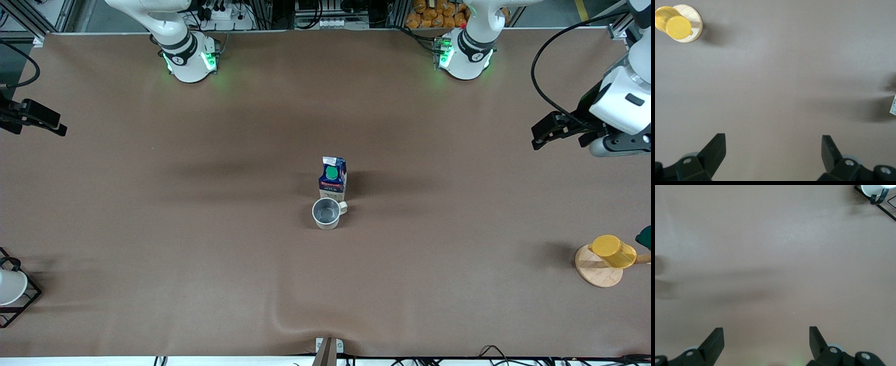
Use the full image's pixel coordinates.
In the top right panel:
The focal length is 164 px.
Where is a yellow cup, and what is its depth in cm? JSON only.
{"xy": [673, 21], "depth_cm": 42.5}
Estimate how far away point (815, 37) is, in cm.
58.2
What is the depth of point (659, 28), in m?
0.45
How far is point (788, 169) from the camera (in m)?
0.64
